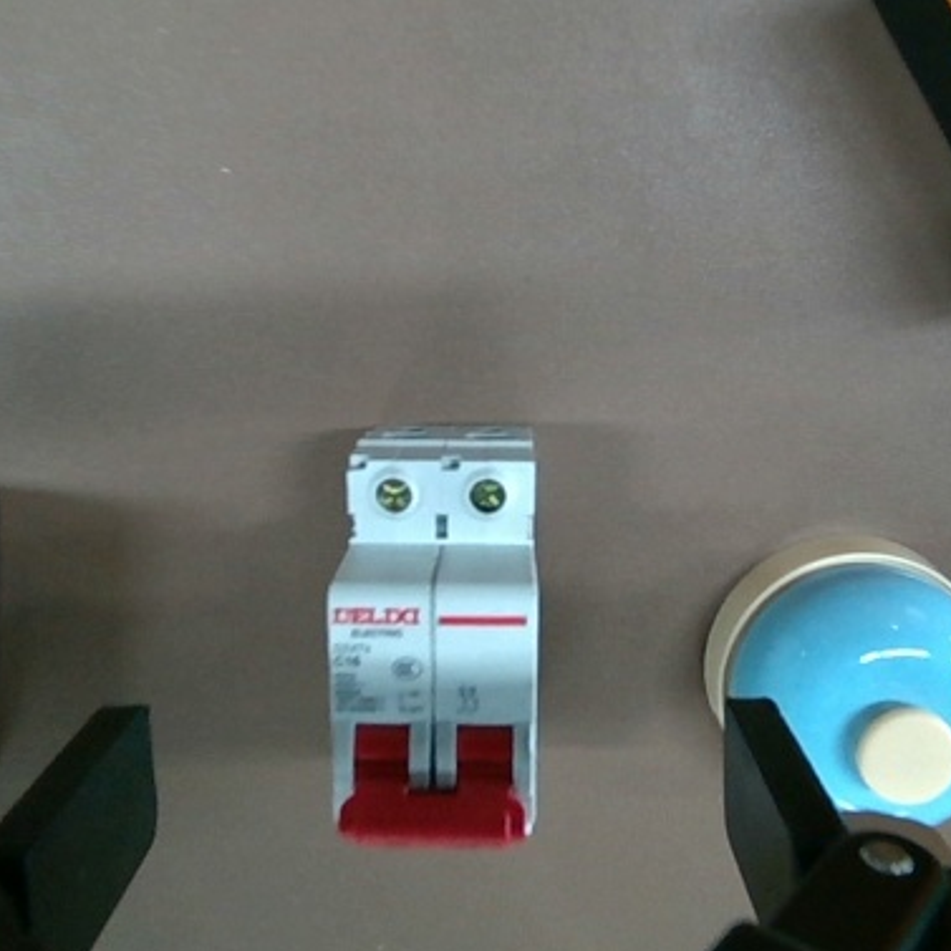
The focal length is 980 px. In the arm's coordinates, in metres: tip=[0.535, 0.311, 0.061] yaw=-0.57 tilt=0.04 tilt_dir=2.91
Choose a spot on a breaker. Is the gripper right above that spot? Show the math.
Breaker: at (432, 594)
Going straight down, the gripper lands at: (440, 712)
Gap right in the image ≈ -0.001 m
Gap up in the image ≈ 0.020 m
Image right, in the arm's axes = (cos(yaw), sin(yaw)) = (cos(-0.57), sin(-0.57)) = (0.842, -0.540)
Image up, in the arm's axes = (-sin(yaw), cos(yaw)) = (0.540, 0.842)
Move = gap right × image right + gap up × image up = -0.001 × (0.842, -0.540) + 0.020 × (0.540, 0.842) = (0.010, 0.017) m
Goal = tip + move = (0.535, 0.311) + (0.010, 0.017) = (0.545, 0.328) m
Distance to move = √(0.010² + 0.017²) = 0.01972 m
Lined up (within 0.02 m)? 0.01972 < 0.02, so yes
